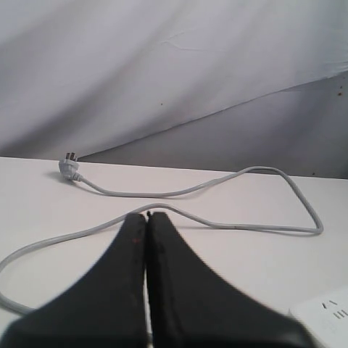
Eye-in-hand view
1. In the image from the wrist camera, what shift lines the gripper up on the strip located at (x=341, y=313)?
Right by 20 cm, then down by 21 cm
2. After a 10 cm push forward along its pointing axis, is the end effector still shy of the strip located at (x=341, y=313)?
Yes
